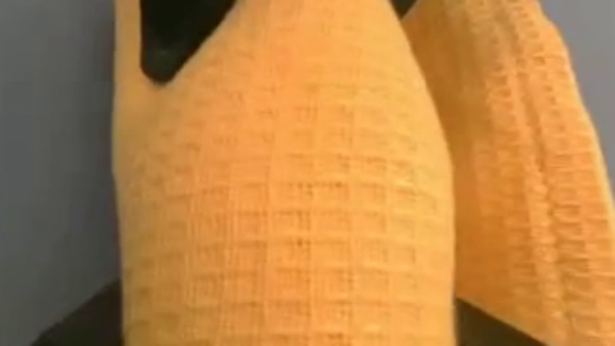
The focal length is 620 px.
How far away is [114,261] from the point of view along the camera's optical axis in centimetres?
10.3

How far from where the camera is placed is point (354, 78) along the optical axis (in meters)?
0.075

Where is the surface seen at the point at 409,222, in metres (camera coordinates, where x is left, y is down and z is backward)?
(-0.011, 0.006, -0.073)

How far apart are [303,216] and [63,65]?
0.072 m

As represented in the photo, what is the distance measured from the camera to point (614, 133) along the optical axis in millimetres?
188

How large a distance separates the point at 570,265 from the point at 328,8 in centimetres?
6.2

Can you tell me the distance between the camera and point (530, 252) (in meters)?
0.109

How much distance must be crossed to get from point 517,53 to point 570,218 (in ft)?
0.106

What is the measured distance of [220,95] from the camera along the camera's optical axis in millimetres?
75

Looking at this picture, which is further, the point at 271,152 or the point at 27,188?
the point at 27,188

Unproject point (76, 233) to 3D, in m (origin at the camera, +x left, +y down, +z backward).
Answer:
(0.040, 0.011, -0.102)

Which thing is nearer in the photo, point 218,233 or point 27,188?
point 218,233

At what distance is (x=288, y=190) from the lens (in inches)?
2.75

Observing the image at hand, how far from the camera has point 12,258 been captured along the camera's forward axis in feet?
0.313

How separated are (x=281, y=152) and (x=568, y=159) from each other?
0.066 meters

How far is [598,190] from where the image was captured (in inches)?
4.54

